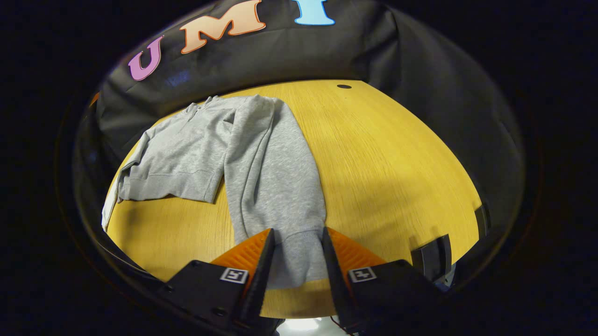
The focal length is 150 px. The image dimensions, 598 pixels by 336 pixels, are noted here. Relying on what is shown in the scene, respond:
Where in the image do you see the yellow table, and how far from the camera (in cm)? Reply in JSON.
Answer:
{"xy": [383, 163], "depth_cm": 20.5}

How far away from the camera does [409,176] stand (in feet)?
0.60

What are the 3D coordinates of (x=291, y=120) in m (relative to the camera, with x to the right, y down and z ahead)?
(-0.016, -0.119, 0.289)

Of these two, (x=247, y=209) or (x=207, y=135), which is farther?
(x=207, y=135)

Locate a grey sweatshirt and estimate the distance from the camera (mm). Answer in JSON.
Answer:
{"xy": [187, 154], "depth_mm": 251}

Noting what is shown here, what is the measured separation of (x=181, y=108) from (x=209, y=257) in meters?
0.81

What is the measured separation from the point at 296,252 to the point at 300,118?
0.29 m

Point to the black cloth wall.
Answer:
(420, 84)

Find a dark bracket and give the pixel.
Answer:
(432,256)

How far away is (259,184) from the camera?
0.20 m

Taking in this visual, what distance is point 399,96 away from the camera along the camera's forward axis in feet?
1.87

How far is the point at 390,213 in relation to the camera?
0.15 m

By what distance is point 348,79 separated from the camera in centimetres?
55.7

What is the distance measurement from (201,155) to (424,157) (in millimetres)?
406

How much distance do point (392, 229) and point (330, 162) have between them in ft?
0.45

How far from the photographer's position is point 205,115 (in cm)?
36.8

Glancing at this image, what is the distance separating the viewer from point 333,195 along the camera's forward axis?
0.18 meters

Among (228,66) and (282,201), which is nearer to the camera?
(282,201)

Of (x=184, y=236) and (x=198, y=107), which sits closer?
(x=184, y=236)

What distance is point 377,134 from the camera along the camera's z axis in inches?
9.96

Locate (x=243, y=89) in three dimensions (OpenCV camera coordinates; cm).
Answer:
(-25.2, -41.8, 54.8)
